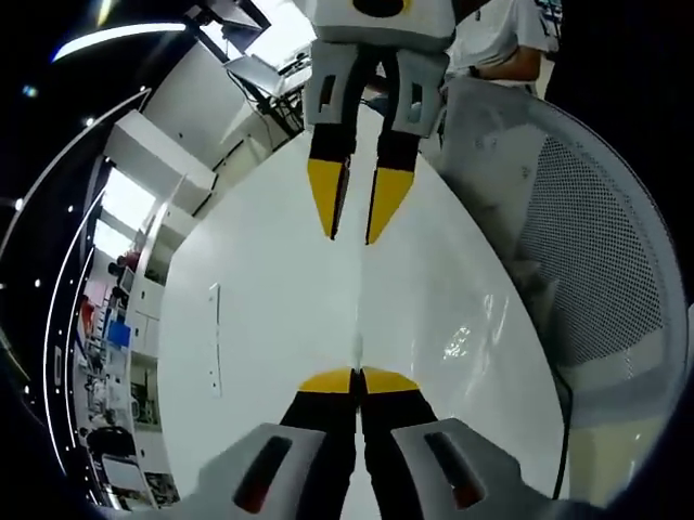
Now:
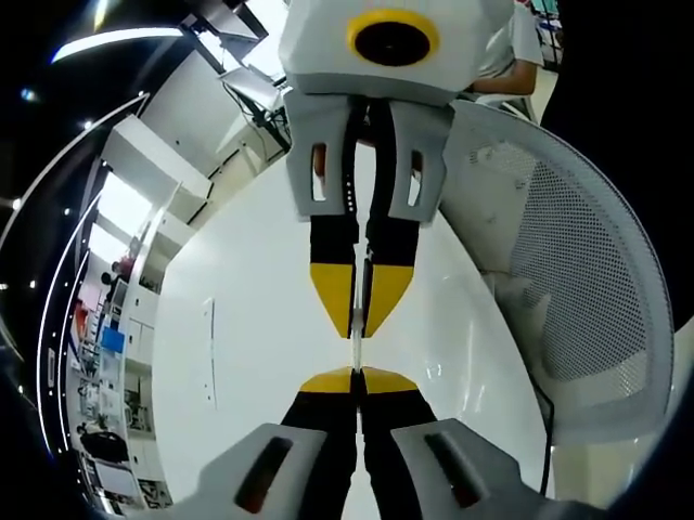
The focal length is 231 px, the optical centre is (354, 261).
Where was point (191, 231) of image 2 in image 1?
[196, 221]
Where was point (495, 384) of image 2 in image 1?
[510, 362]
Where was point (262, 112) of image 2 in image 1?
[267, 98]
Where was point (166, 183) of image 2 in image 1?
[170, 176]
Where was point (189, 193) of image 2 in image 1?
[193, 185]
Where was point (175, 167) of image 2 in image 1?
[178, 160]
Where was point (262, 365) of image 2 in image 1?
[269, 348]
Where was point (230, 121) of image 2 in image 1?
[233, 113]
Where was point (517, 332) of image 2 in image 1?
[531, 308]
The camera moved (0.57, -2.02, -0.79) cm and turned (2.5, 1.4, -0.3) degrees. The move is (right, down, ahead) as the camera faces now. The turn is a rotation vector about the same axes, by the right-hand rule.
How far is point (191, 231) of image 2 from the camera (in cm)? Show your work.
Match in image 1: (196, 221)
Lens distortion: too large to triangulate
Depth ≈ 275.5 cm
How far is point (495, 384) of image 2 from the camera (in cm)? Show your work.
Match in image 1: (510, 362)
Lens distortion: too large to triangulate
Depth ≈ 20.3 cm
